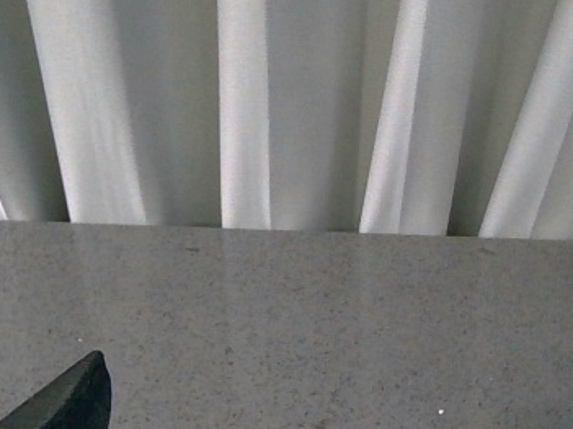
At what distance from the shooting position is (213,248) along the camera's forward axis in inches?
24.15

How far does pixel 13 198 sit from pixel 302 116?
0.291 meters

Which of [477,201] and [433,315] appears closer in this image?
[433,315]

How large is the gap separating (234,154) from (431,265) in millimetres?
207

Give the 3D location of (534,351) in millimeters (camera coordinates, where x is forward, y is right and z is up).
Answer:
(491, 192, -106)

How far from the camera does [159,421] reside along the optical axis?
0.431 meters

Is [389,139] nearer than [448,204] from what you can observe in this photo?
Yes

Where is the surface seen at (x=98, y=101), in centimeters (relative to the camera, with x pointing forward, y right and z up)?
(57.1, -16.1, 9.6)

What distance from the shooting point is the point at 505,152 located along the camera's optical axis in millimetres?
601

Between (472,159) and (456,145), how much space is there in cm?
4.2

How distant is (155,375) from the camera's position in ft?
1.532

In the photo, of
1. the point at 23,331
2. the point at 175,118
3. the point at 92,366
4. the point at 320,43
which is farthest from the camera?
the point at 175,118

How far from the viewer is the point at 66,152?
607mm

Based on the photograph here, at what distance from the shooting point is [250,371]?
1.548ft

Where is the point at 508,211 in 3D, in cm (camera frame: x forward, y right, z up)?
(61.6, 21.3, 0.3)

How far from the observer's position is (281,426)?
42.6cm

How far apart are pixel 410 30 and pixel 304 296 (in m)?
0.232

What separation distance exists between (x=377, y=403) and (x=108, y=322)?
222 millimetres

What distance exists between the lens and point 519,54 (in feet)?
1.853

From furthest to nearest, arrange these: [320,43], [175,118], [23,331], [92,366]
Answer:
[175,118] → [320,43] → [23,331] → [92,366]

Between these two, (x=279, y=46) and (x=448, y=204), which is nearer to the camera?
(x=279, y=46)

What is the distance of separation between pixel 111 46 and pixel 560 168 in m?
0.409

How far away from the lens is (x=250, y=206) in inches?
24.82
